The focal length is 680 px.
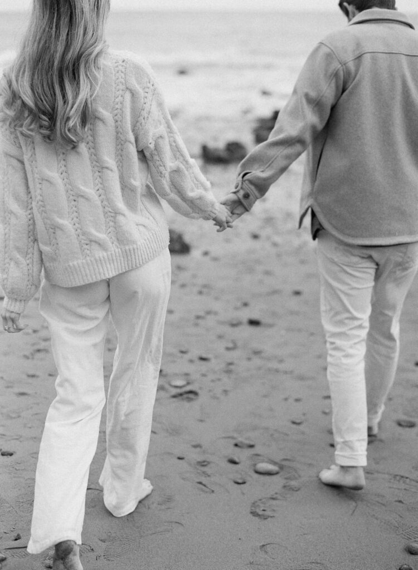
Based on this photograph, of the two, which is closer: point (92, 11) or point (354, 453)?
point (92, 11)

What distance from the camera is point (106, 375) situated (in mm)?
4055

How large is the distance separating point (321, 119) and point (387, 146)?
0.98 ft

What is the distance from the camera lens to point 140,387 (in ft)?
8.60

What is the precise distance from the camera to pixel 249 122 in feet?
46.0

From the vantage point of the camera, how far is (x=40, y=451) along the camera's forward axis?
2354 millimetres

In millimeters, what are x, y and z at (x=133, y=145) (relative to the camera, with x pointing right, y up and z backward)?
(-254, 471, -2287)

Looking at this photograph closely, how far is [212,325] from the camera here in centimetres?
491

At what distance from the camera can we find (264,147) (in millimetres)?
3023

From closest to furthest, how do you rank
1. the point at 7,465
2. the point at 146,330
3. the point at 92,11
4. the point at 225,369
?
the point at 92,11 → the point at 146,330 → the point at 7,465 → the point at 225,369

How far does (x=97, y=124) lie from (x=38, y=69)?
0.81 feet

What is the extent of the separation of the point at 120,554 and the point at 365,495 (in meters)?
1.13

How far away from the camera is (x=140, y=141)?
2311 mm

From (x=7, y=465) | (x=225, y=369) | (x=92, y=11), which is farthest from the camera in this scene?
(x=225, y=369)

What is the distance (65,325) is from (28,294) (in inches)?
6.8

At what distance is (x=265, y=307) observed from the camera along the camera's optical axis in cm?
527

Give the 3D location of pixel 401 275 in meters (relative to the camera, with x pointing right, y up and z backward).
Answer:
(0.86, 0.04, -3.05)

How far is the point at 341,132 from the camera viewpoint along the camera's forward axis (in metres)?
2.88

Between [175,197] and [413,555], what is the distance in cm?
164

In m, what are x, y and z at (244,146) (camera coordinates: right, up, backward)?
(0.56, 2.20, -10.82)

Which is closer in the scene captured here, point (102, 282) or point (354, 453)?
point (102, 282)

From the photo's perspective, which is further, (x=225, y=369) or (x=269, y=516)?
(x=225, y=369)

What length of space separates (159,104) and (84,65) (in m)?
0.31
